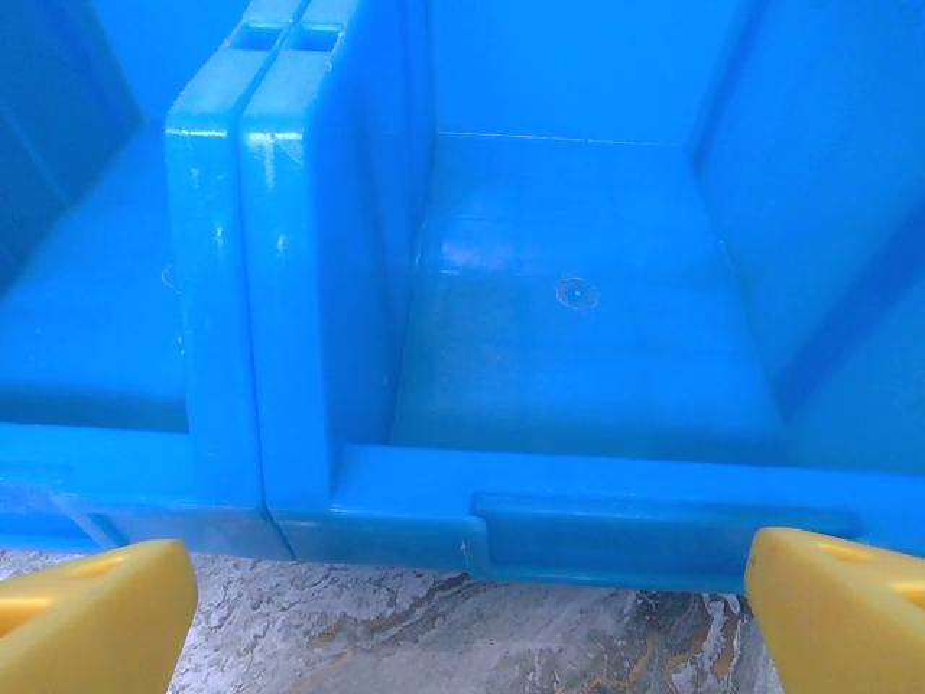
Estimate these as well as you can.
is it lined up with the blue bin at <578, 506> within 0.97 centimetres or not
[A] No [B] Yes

A

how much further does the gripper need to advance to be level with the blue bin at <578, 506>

15 millimetres.

